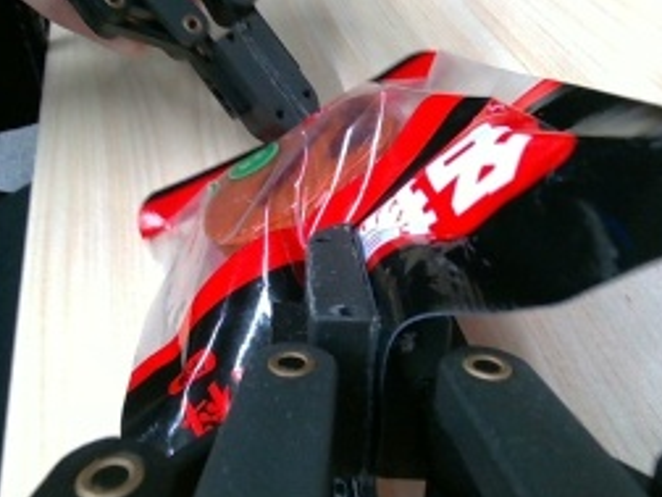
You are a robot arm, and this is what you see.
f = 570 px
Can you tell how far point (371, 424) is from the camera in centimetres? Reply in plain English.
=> The depth at point (371, 424) is 8 cm.
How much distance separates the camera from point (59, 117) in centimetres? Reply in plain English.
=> In camera coordinates, point (59, 117) has a depth of 26 cm.
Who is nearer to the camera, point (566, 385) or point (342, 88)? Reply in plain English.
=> Looking at point (566, 385) and point (342, 88), the camera sits closer to point (566, 385).
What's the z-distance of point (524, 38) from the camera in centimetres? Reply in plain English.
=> The camera is separated from point (524, 38) by 19 cm.
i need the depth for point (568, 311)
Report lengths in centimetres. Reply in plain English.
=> Point (568, 311) is at a depth of 14 cm.
